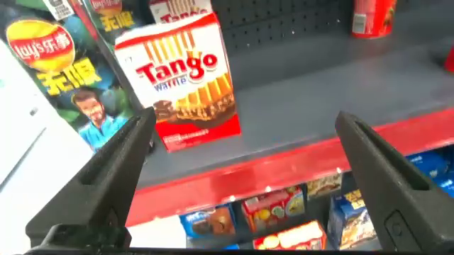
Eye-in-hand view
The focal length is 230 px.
The maximum extent of the waffle box at pixel (x=171, y=55) is roughly 13.7 centimeters.
The segment joining the can at pixel (x=374, y=10) and the orange box at pixel (x=305, y=237) has a length of 44.3 centimeters.
The width across the waffle box at pixel (x=171, y=55) works out to 9.7 centimeters.
The camera is separated from the can at pixel (x=374, y=10) by 38.2 centimeters.
